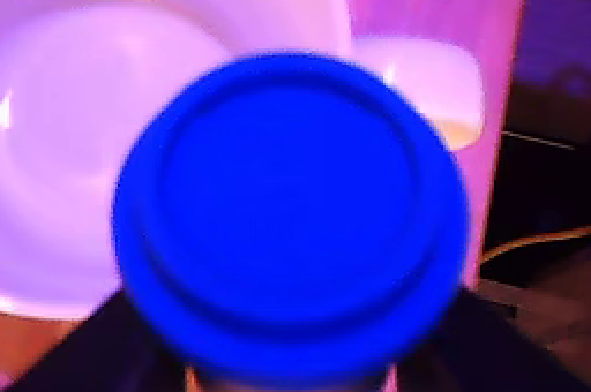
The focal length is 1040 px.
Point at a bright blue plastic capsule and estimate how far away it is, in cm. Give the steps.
Pixel: (289, 215)
Endpoints: (164, 107), (407, 350)
Size in the image = √((407 - 164)² + (350 - 107)²) = 344 px
Actual size ≈ 2.7 cm
Depth = focal length · actual size / size in the image = 1040 · 2.7 / 344 = 8.2 cm
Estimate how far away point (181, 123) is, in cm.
8.6
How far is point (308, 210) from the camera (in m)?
0.083
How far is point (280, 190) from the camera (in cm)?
8.4
